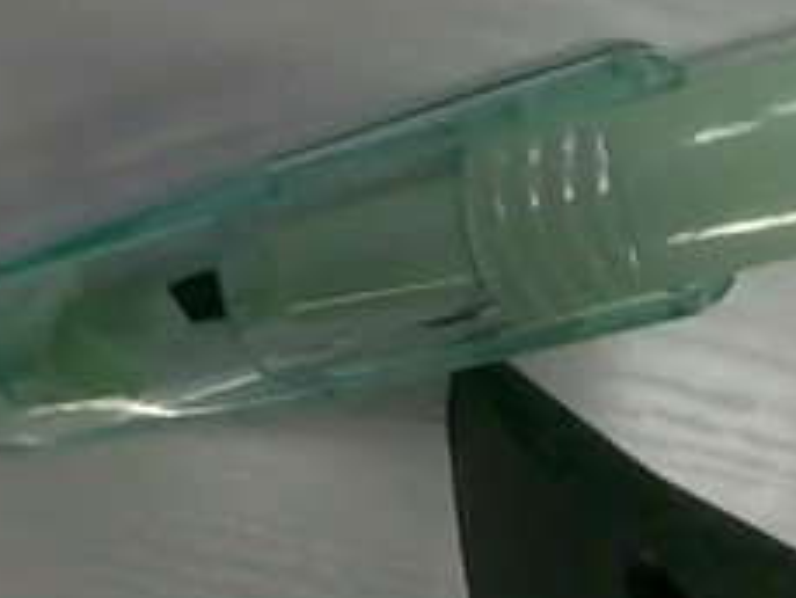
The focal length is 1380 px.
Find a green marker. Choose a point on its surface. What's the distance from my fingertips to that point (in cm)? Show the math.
Where the fingertips would meet: at (181, 393), depth ≈ 14.9 cm
Green marker: at (589, 196), depth ≈ 13.1 cm
Forward = object depth − fingertip depth = 13.1 − 14.9 = -1.8 cm
Right of the fingertips ≈ 3.9 cm
Down from the fingertips ≈ -2.1 cm
Total distance = √(forward² + right² + down²) = √((-1.8)² + 3.9² + (-2.1)²) = 4.8 cm
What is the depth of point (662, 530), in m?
0.095
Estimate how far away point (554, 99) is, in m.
0.132
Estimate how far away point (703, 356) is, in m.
0.145
